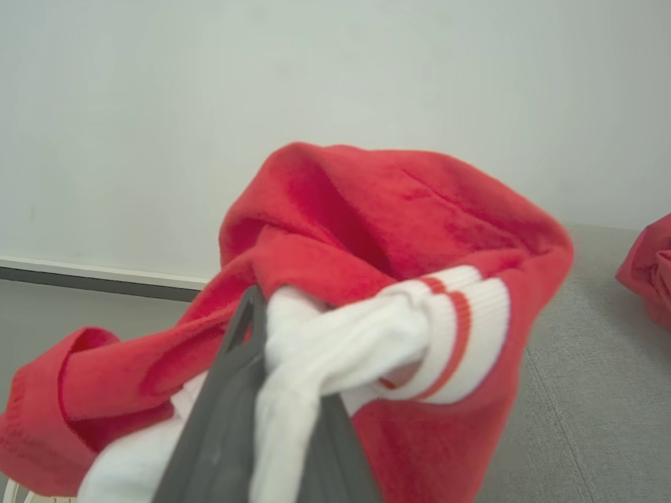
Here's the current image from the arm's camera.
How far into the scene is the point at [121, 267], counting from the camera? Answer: Approximately 0.770 m
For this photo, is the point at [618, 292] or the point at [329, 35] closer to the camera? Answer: The point at [618, 292]
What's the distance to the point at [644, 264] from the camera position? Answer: Approximately 0.367 m
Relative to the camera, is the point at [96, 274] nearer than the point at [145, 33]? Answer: Nope
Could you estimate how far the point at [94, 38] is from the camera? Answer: Approximately 0.548 m
